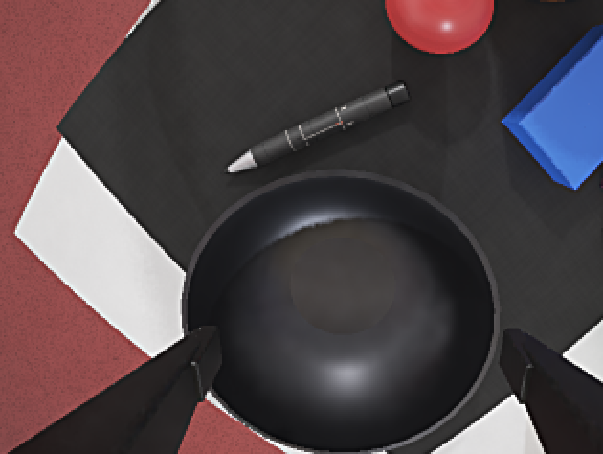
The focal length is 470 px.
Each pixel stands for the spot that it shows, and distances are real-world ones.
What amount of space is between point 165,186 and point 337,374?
160 millimetres

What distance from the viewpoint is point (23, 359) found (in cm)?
153.0

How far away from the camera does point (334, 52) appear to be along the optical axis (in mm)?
257

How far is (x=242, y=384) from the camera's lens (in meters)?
0.268

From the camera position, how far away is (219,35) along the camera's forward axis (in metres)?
0.262

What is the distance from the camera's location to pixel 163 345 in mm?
322

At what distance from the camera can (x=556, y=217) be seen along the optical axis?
0.265 m

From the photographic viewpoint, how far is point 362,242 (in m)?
0.280

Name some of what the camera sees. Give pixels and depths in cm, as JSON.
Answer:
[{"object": "marker", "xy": [322, 127], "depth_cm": 25.6}, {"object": "block", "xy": [586, 104], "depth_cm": 21.5}, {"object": "ball", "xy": [439, 0], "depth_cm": 19.3}, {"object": "bowl", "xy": [343, 311], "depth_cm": 29.2}]

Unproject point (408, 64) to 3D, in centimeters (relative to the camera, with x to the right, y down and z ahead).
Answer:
(6.0, -9.3, 25.4)

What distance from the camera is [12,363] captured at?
5.070 ft

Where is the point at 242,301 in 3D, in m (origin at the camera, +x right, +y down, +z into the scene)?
(-0.036, 0.044, 0.280)

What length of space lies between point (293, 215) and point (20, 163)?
1.407 meters
